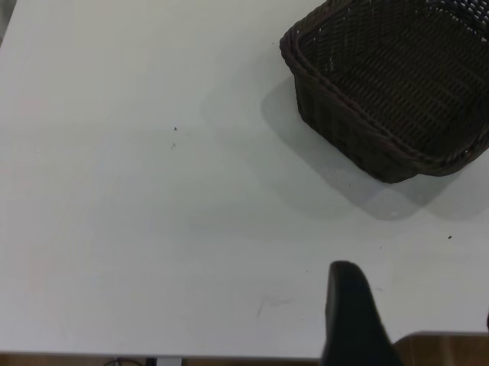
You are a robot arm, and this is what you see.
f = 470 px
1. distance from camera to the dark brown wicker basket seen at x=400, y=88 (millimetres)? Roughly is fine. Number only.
525
